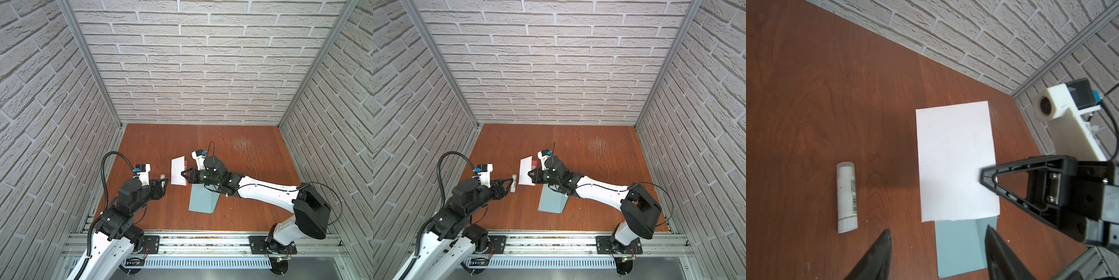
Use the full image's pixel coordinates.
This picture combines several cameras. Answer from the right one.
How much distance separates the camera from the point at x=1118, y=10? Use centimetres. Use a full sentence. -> The point at x=1118, y=10 is at a depth of 57.7 cm.
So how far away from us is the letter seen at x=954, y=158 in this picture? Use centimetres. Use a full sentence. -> Measured from the camera, the letter seen at x=954, y=158 is 17.1 cm away.
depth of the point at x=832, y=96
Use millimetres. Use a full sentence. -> From the viewpoint of this photo, the point at x=832, y=96 is 334 mm away.
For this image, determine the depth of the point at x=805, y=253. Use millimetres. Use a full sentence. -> Measured from the camera, the point at x=805, y=253 is 207 mm away.
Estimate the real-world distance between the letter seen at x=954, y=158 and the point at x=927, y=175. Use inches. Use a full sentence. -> A string stretched from the letter seen at x=954, y=158 to the point at x=927, y=175 would measure 1.4 in.
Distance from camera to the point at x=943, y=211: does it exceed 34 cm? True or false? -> false
